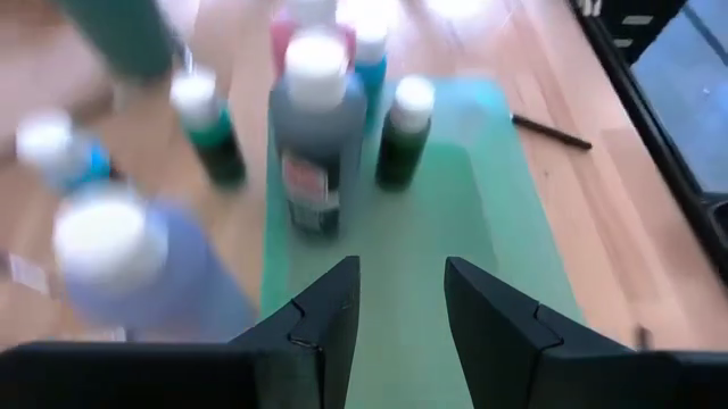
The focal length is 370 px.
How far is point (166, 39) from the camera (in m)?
0.347
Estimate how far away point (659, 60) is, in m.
1.812
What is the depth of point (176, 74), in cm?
36.5
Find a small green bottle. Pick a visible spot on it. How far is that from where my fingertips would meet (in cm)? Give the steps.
Where the fingertips would meet: at (401, 272), depth ≈ 11.0 cm
Small green bottle: at (407, 120), depth ≈ 24.6 cm
Forward = object depth − fingertip depth = 24.6 − 11.0 = 13.6 cm
Right of the fingertips ≈ 1.7 cm
Down from the fingertips ≈ -7.8 cm
Distance = √(forward² + right² + down²) = √(13.6² + 1.7² + (-7.8)²) = 15.8 cm
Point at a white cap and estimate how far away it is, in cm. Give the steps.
Pixel: (316, 61)
Edge pixels: (316, 30), (316, 109)
Apparent size = 109 − 30 = 79 px
Physical size ≈ 3.5 cm
Distance from the camera = focal length × physical size ÷ apparent size = 370 × 3.5 ÷ 79 = 16.4 cm
